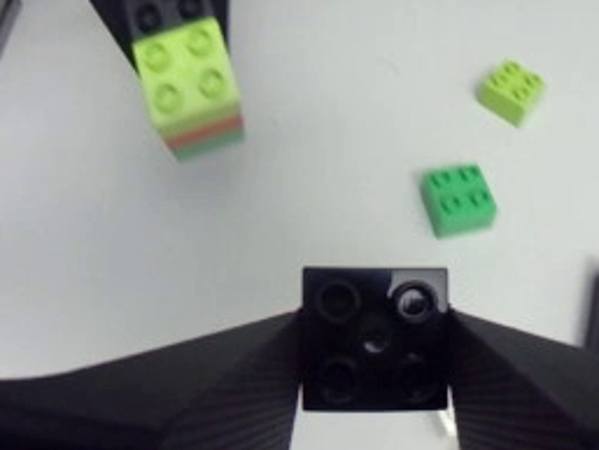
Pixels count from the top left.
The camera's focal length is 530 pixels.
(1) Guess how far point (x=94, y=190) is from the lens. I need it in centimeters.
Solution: 31.0
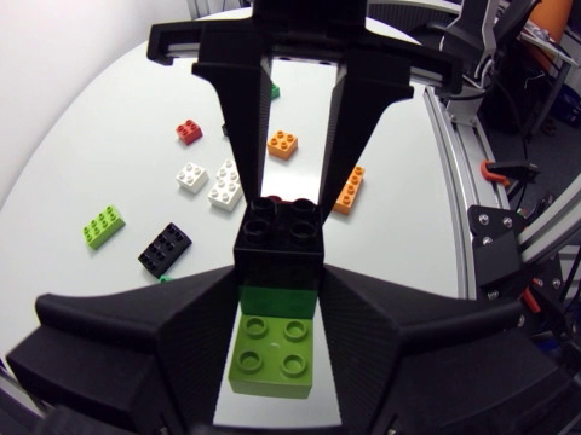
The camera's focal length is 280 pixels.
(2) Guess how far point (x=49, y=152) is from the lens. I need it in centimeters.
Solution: 43.6
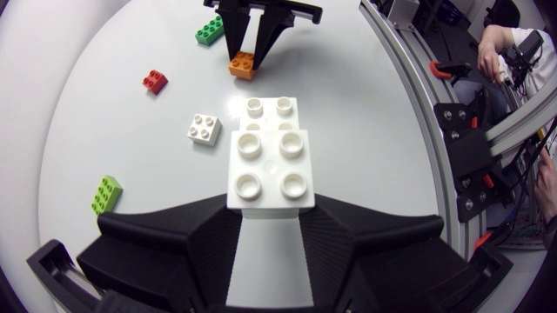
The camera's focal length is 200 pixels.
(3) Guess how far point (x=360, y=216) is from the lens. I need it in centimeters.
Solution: 5.3
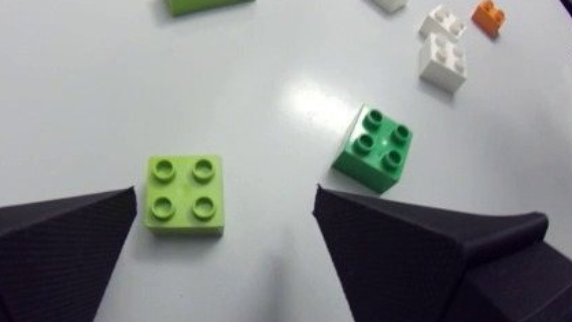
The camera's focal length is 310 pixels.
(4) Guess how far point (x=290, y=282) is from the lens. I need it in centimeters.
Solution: 13.2
